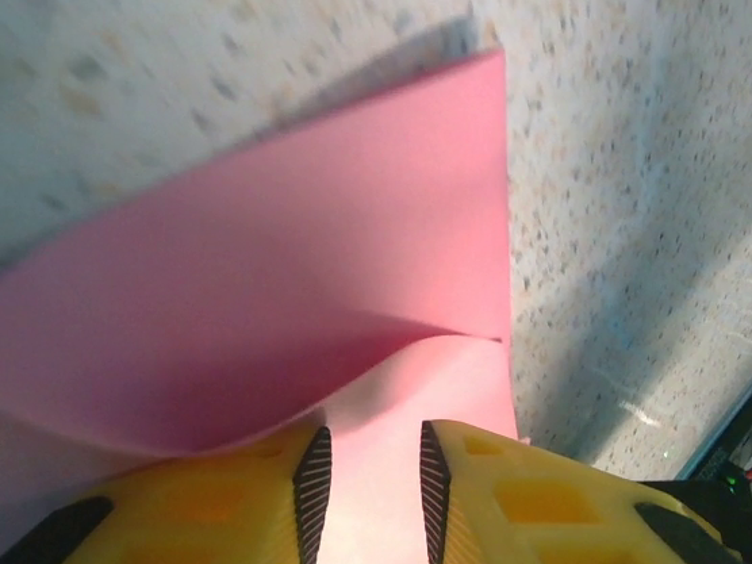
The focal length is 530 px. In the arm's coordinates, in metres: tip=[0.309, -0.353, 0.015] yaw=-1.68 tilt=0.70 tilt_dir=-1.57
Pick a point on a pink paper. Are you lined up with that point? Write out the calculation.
Pink paper: pixel (202, 313)
Where the gripper would land if lowered straight down: (355, 431)
Gap right in the image ≈ -0.025 m
Gap up in the image ≈ 0.034 m
Image right, in the arm's axes = (cos(yaw), sin(yaw)) = (cos(-1.68), sin(-1.68)) = (-0.109, -0.994)
Image up, in the arm's axes = (-sin(yaw), cos(yaw)) = (0.994, -0.109)
Move = gap right · image right + gap up · image up = -0.025 · (-0.109, -0.994) + 0.034 · (0.994, -0.109) = (0.037, 0.021) m
Goal = tip + move = (0.309, -0.353) + (0.037, 0.021) = (0.346, -0.332) m
Length of the move = √(0.037² + 0.021²) = 0.043 m
Lined up (within 0.02 m)? 0.043 ≥ 0.02, so no
